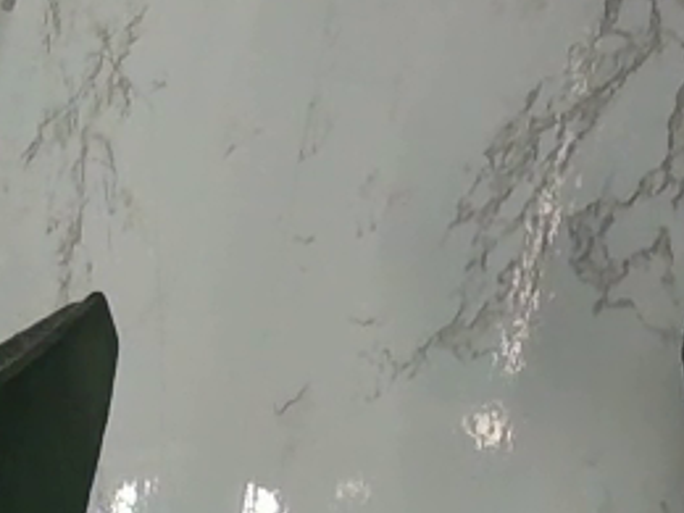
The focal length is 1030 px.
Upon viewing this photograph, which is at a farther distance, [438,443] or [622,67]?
[438,443]

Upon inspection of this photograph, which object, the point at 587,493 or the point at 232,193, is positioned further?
the point at 232,193

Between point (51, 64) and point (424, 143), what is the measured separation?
6.52 inches

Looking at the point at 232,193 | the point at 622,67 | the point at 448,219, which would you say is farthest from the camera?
the point at 232,193

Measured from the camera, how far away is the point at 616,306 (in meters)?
0.164

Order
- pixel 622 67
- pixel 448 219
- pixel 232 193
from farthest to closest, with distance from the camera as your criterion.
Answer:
pixel 232 193 > pixel 448 219 > pixel 622 67

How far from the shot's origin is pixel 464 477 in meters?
0.190

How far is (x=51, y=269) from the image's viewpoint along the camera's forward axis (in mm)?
319

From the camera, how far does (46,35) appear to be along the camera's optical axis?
12.68 inches

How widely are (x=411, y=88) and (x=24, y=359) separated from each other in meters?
0.101

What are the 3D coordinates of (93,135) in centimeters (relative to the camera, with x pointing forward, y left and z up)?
(29.8, 7.1, 3.5)

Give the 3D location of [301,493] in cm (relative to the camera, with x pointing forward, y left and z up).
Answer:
(22.7, 0.8, -5.1)

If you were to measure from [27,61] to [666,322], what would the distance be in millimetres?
242

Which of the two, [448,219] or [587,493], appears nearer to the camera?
[587,493]

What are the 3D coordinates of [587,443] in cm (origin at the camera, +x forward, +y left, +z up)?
(16.9, -4.0, -3.0)

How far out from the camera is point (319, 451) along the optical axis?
22.2 cm

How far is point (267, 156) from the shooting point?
0.770 ft

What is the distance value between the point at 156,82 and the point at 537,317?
0.137 meters

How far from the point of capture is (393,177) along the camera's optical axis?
0.203 metres

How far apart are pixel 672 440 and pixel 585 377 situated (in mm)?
18

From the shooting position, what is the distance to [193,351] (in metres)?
0.259

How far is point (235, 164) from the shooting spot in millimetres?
245

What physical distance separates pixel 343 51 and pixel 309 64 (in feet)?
0.037
